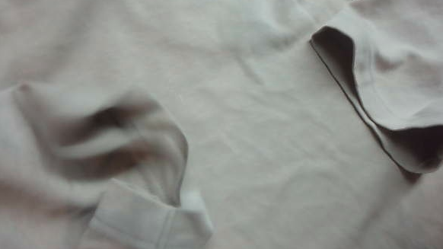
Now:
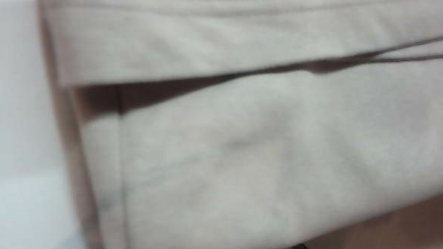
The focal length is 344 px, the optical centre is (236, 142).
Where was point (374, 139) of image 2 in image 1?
out of view
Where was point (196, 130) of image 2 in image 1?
out of view
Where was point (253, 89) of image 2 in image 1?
out of view
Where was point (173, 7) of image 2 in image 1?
out of view
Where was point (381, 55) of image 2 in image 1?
out of view
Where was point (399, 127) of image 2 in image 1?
out of view
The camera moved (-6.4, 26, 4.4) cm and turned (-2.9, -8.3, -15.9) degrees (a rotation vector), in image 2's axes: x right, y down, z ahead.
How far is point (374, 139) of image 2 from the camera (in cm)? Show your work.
In image 1: out of view, so can't triangulate
Depth by eye: about 14.2 cm
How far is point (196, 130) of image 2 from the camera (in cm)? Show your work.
In image 1: out of view, so can't triangulate
Depth by eye: about 10.9 cm
